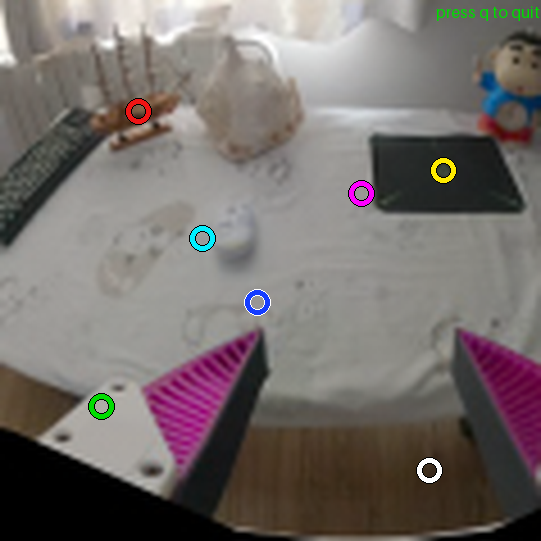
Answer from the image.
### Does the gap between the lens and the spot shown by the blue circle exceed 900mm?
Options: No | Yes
No

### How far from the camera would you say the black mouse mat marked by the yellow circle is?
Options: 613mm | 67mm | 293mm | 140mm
613mm

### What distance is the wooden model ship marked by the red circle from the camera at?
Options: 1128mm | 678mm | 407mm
678mm

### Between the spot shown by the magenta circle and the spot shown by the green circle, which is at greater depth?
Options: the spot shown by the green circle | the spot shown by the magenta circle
the spot shown by the magenta circle

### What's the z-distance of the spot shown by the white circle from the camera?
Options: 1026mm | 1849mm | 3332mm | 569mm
1026mm

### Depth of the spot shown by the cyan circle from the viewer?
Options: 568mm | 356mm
568mm

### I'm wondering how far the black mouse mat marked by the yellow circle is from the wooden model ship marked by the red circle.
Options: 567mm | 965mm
567mm

